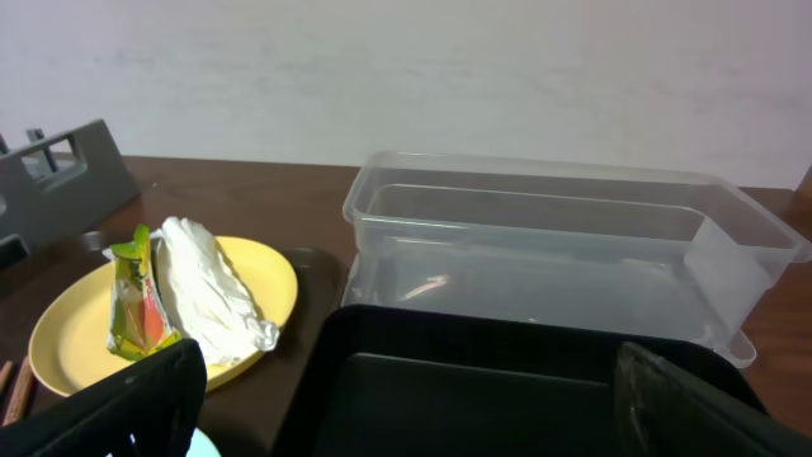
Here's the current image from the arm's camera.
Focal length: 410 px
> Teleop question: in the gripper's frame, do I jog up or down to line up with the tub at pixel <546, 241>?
down
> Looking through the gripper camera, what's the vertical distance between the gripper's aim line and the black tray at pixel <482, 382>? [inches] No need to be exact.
6 down
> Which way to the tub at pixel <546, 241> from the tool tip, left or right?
right
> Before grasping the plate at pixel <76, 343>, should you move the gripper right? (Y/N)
N.
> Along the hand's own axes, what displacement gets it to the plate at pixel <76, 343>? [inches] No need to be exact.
10 left; 5 down; 7 forward
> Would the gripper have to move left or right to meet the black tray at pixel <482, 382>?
right
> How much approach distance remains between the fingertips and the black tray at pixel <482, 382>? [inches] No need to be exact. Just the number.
6
